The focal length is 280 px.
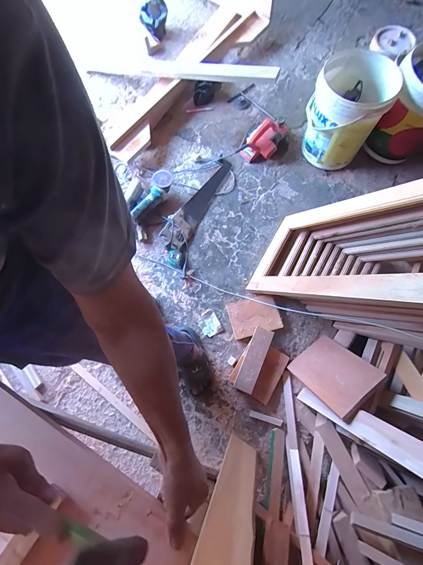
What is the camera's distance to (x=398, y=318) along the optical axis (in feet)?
2.845

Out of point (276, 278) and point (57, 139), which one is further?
point (276, 278)

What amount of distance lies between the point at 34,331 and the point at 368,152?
155.2 centimetres

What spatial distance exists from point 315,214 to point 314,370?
60.1 cm

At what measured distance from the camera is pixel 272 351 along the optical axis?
113.6 cm

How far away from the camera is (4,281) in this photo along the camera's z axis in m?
0.336

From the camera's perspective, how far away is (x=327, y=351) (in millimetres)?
1102

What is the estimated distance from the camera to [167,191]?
133.8 cm

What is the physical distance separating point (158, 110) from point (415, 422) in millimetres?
1765

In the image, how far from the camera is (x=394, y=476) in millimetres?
968

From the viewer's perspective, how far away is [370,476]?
924 millimetres

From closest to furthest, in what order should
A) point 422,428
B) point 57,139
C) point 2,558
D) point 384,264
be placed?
point 57,139 → point 2,558 → point 422,428 → point 384,264

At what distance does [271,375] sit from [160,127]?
1340 mm

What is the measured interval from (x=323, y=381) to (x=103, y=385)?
0.845m

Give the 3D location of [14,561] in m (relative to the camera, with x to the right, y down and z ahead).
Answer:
(-0.267, 0.378, 0.385)

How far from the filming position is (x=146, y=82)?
5.059 feet

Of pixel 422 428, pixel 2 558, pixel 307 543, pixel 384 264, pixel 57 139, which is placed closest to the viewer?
pixel 57 139

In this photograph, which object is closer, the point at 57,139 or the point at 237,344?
the point at 57,139

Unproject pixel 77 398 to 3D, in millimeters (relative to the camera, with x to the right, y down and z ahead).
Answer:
(-536, 465, 1135)

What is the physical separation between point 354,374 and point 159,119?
1505 millimetres

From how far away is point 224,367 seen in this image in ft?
3.774

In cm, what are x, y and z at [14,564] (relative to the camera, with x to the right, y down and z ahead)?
(-26.7, 38.2, 38.4)
